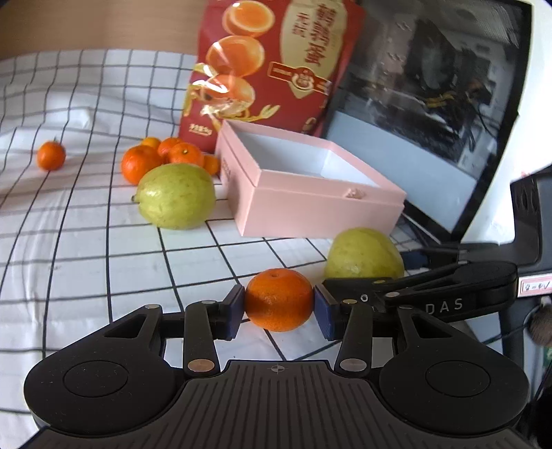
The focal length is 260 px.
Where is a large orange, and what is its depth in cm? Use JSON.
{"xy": [278, 295], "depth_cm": 12.9}
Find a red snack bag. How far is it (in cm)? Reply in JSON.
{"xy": [273, 61], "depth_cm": 34.5}
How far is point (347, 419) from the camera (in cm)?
4.1
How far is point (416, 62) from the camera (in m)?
0.32
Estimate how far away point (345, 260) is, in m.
0.18
